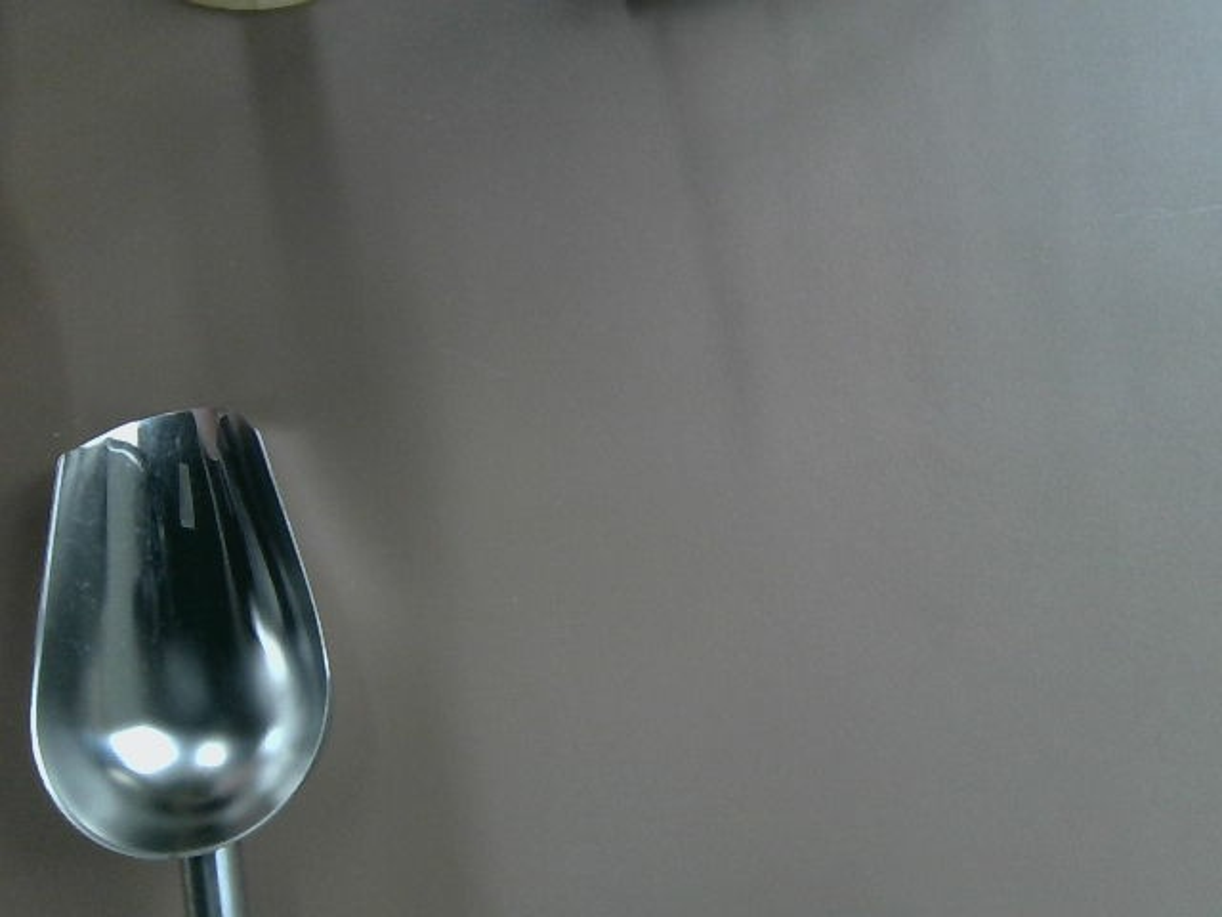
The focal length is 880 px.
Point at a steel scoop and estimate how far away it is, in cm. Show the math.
Position in the image: (184, 679)
Opposite edges: (168, 856), (202, 408)
Size in pixels = √((202 − 168)² + (856 − 408)²) = 449 px
Actual size ≈ 15.0 cm
Depth = focal length × actual size / size in pixels = 880 × 15.0 / 449 = 29.4 cm
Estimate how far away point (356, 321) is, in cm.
32.7
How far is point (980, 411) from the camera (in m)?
0.34
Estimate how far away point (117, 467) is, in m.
0.31
